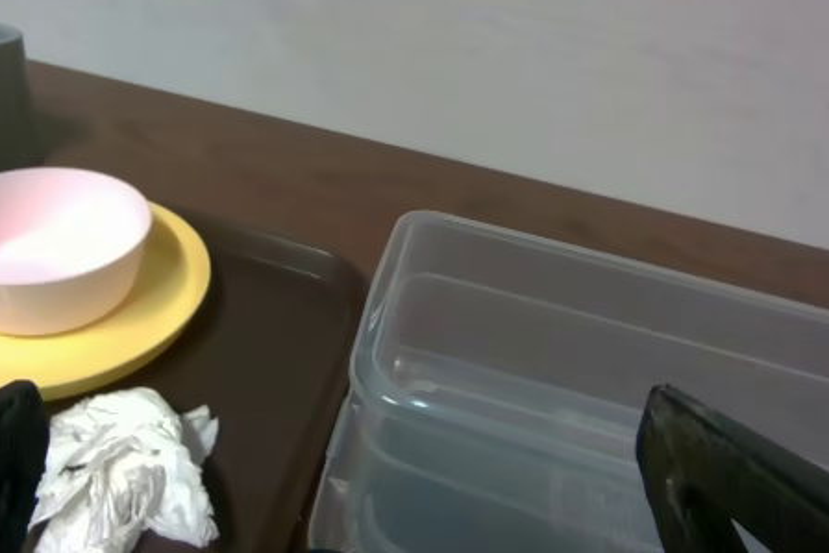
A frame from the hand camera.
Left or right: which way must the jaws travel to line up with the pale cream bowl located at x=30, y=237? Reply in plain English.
The lateral correction needed for the pale cream bowl located at x=30, y=237 is to the left.
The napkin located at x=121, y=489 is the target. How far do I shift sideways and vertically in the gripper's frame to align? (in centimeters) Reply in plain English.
To center the napkin located at x=121, y=489 on the tool axis, the gripper moves 8.2cm to the left and 11.6cm down.
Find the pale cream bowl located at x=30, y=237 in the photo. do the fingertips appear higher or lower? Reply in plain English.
The fingertips are lower in the photo.
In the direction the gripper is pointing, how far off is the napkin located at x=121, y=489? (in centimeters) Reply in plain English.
Along where the gripper points, the separation between its tips and the napkin located at x=121, y=489 is 9.1cm.
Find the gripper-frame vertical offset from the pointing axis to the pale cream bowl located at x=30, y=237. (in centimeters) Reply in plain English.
The TCP, moving up or down in the gripper's frame to center on the pale cream bowl located at x=30, y=237, needs to go 9.1cm down.
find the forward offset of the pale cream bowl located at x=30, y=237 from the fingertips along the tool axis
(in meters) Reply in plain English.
Only counting the approach direction, the pale cream bowl located at x=30, y=237 is forward of the fingertip plane by 0.253m.
